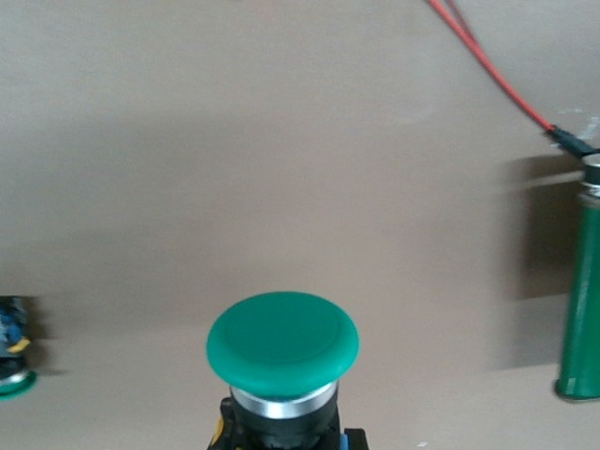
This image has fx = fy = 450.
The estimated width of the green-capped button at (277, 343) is 36 mm.
